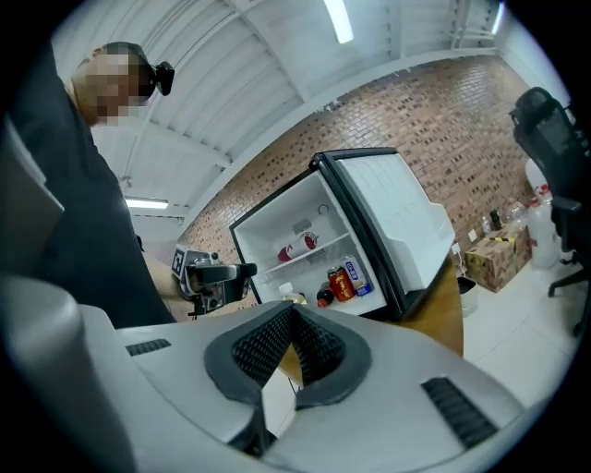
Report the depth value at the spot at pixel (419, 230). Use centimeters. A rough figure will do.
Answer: about 35cm
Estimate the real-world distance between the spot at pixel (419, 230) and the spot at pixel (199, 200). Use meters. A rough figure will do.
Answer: about 3.35m
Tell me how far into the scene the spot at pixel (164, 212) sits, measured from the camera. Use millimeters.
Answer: about 2380mm
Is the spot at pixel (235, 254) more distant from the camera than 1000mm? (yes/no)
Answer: yes
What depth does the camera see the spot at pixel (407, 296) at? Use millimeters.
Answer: about 285mm
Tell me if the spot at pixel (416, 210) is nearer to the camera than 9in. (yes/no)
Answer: no
